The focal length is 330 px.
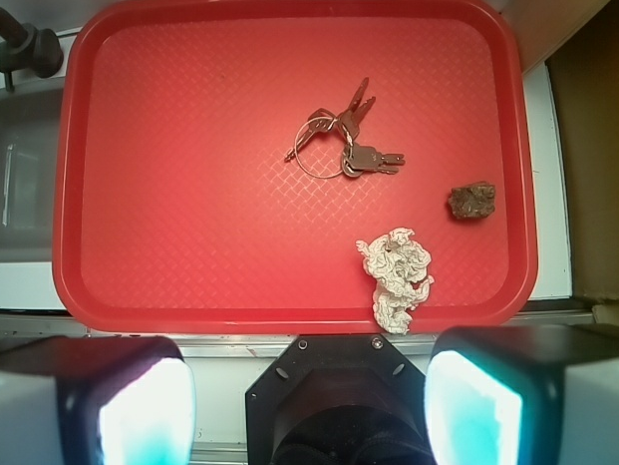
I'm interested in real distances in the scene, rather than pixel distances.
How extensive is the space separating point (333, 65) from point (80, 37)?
25.4 centimetres

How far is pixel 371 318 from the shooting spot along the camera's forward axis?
27.3 cm

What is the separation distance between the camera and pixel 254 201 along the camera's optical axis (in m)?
0.293

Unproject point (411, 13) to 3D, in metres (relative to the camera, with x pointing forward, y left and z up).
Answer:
(0.312, -0.099, 0.212)

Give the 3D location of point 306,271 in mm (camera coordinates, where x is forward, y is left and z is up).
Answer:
(287, 3, -34)

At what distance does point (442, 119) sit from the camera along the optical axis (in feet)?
0.999

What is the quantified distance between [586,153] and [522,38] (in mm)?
122

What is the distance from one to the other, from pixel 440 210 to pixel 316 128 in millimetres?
132

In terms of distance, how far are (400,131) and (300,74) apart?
106 millimetres

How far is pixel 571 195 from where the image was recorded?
11.66 inches

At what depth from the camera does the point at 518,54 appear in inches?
12.03

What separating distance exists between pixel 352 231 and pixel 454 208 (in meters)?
0.090

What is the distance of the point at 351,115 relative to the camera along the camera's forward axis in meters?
0.299

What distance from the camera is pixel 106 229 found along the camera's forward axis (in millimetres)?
287

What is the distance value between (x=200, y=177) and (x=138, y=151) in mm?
66

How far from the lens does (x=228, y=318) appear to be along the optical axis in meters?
0.274

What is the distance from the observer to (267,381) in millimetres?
259

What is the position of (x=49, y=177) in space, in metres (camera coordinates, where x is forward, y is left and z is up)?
(0.298, 0.254, 0.055)
